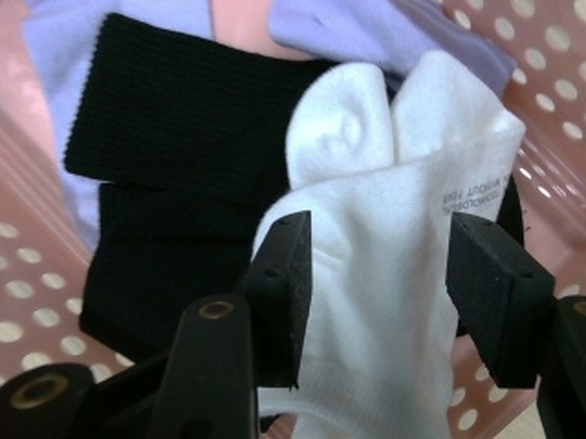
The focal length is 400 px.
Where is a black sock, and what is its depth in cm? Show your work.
Pixel: (169, 119)
Edge pixels: (130, 357), (217, 45)
Size in the image = √((217 − 130)² + (357 − 45)²) = 324 px
Real size ≈ 13.6 cm
Distance from the camera = focal length × real size ÷ size in the image = 400 × 13.6 ÷ 324 = 16.8 cm
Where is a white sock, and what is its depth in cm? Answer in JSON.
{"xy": [390, 183], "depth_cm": 10.6}
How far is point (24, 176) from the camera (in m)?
0.187
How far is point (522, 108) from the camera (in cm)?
16.1
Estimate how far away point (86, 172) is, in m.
0.175
